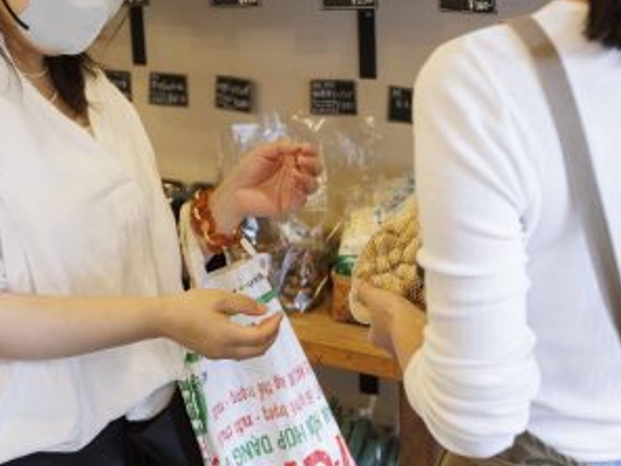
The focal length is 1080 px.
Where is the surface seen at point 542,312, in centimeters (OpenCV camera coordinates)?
(20, 7, 95)

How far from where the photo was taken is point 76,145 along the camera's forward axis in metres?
1.41

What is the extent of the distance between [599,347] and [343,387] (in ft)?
5.48

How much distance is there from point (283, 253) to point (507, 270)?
4.62 ft

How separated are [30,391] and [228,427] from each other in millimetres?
289

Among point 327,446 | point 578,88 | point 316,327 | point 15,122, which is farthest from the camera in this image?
point 316,327

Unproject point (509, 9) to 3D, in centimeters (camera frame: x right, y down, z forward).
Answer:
(39, -44, 212)

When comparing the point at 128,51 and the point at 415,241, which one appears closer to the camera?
the point at 415,241

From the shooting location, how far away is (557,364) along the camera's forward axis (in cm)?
98

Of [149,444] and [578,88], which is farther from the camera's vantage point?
[149,444]

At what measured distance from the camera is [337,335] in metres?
2.07

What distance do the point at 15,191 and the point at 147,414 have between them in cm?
42

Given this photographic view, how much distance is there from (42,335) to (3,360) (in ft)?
0.31

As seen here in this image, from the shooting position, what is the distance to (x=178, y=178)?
104 inches

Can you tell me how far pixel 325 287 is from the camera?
2.26 metres

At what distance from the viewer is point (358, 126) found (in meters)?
2.35

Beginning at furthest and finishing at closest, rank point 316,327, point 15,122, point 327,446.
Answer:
point 316,327
point 327,446
point 15,122

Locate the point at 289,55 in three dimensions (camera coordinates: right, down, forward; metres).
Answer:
(-0.05, -0.39, 2.38)

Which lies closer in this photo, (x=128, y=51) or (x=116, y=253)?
(x=116, y=253)

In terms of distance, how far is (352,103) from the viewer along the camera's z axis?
7.66 ft

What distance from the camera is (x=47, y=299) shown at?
4.22 feet

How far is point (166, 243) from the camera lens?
1.54 m

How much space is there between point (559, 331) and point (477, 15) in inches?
52.2
